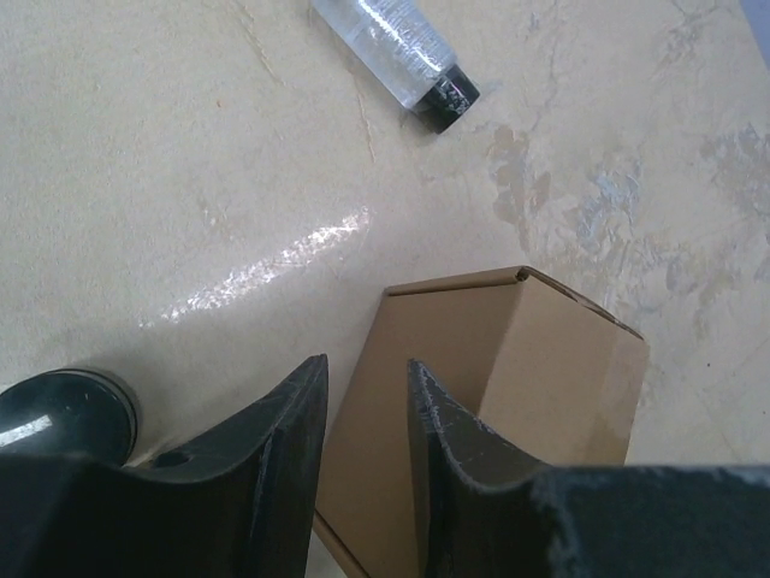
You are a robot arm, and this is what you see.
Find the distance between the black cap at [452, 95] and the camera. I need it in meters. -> 0.227 m.
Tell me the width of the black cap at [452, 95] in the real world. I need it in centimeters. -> 1.9 cm.
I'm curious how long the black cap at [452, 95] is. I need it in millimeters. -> 29 mm.
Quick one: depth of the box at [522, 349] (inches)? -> 5.6 in.
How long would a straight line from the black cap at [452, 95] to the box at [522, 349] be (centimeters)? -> 14.1 cm.
